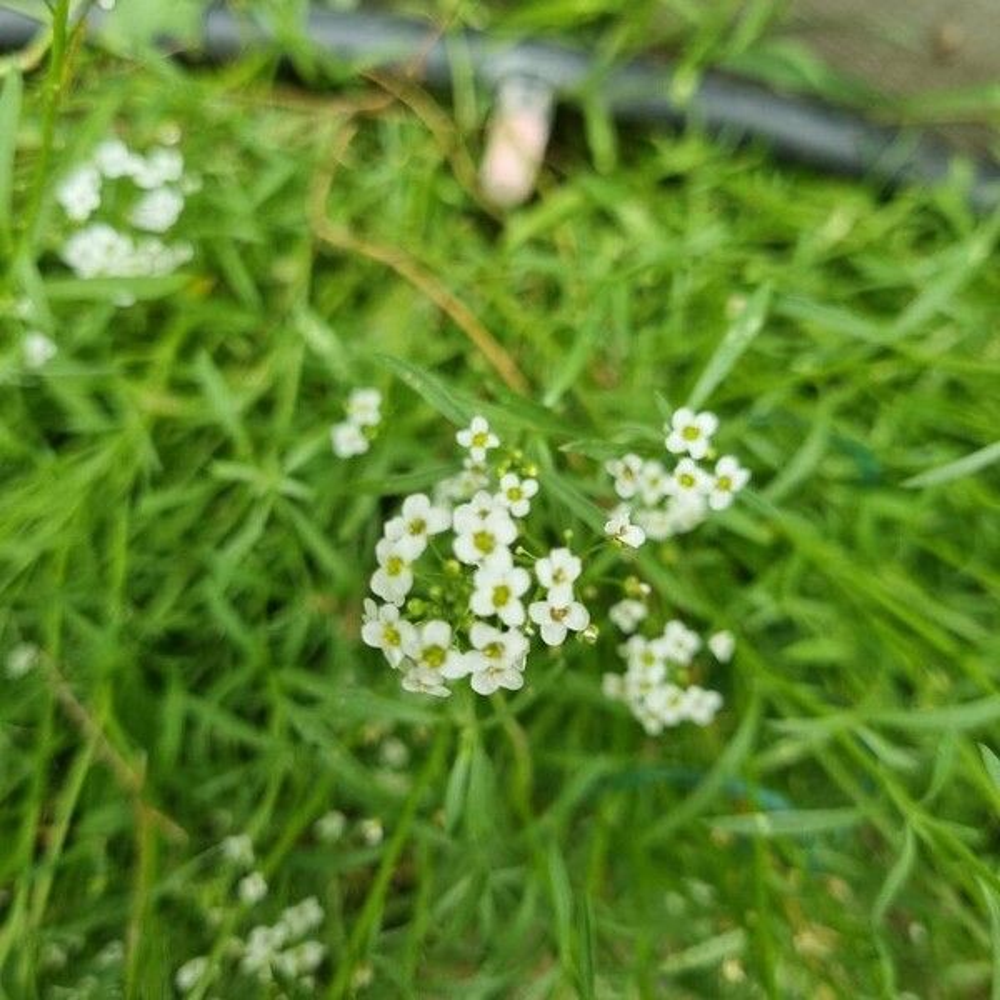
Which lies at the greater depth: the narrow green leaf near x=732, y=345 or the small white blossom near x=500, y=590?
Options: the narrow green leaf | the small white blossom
the narrow green leaf
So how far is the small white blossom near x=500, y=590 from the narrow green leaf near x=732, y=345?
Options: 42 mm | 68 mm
42 mm
